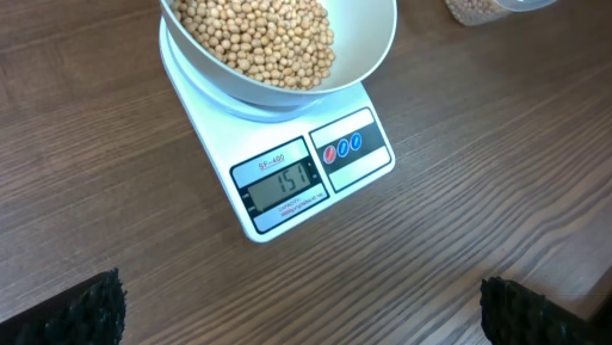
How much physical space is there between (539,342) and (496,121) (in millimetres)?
400

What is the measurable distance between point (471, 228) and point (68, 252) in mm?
344

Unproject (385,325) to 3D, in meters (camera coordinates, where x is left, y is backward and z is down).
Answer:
(-0.067, -0.326, 0.127)

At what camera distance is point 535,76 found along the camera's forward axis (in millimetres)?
472

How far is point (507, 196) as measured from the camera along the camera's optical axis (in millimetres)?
409

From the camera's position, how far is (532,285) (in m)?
0.40

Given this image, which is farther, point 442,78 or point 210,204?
point 442,78

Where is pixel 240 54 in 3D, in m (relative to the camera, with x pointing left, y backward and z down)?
(0.045, -0.264, -0.081)

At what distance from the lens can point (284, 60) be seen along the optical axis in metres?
0.29

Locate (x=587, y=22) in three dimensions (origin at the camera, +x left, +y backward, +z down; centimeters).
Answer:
(-41.1, -54.5, -21.9)

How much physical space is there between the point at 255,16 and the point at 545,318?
0.27 m

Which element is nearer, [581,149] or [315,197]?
[315,197]

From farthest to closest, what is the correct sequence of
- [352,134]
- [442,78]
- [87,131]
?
[442,78]
[352,134]
[87,131]

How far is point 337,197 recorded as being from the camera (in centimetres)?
32.0

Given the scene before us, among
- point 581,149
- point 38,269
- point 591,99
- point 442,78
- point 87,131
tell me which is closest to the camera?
point 38,269

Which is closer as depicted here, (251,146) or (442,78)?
(251,146)

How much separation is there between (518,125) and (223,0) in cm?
35.3

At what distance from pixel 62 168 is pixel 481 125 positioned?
0.39 metres

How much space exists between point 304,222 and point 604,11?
1.954ft

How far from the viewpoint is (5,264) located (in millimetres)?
242

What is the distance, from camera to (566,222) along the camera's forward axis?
0.43m

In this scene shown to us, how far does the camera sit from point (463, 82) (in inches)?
16.64

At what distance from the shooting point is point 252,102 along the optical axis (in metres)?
0.26
